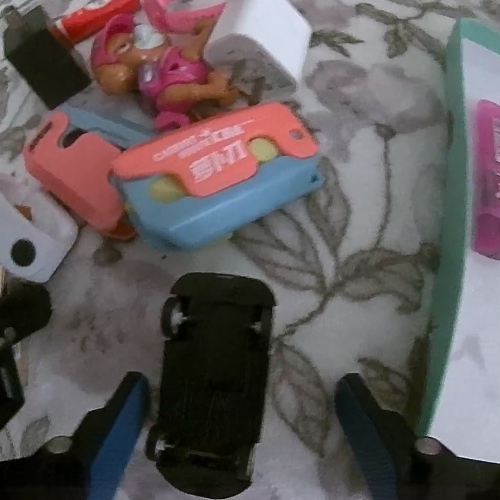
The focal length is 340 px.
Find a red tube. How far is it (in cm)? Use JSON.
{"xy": [94, 16], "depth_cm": 15.3}
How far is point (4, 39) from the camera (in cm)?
11.5
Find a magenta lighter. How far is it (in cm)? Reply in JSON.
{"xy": [496, 178], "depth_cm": 11.2}
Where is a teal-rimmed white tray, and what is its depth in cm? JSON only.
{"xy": [451, 206], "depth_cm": 11.6}
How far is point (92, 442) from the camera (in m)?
0.075
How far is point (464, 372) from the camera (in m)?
0.113
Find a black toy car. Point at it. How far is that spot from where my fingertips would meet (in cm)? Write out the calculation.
Where the fingertips would meet: pixel (243, 381), depth ≈ 12.9 cm
Black toy car: pixel (214, 384), depth ≈ 10.2 cm
Forward = object depth - fingertip depth = 10.2 - 12.9 = -2.7 cm
Right of the fingertips ≈ -0.9 cm
Down from the fingertips ≈ -0.6 cm
Total distance = √(forward² + right² + down²) = √((-2.7)² + (-0.9)² + (-0.6)²) = 2.9 cm
